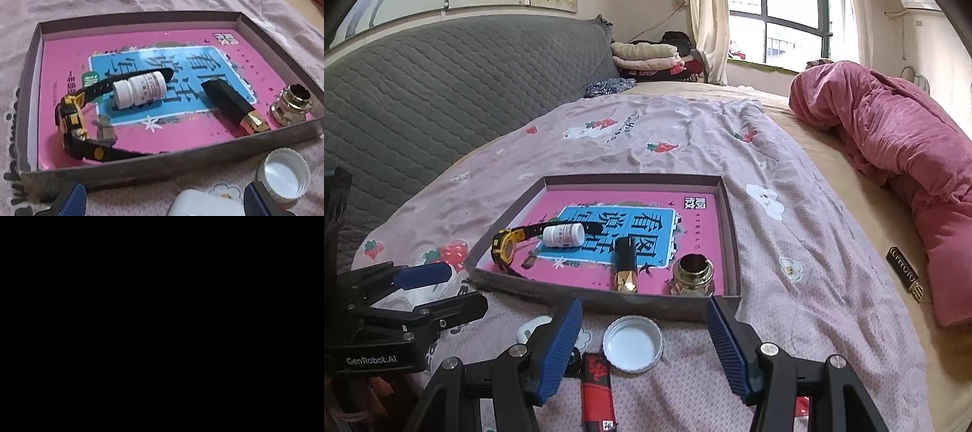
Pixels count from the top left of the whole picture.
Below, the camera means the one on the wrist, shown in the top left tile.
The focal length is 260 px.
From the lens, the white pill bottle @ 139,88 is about 24 cm away.
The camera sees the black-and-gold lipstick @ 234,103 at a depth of 24 cm.
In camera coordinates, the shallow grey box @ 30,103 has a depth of 22 cm.
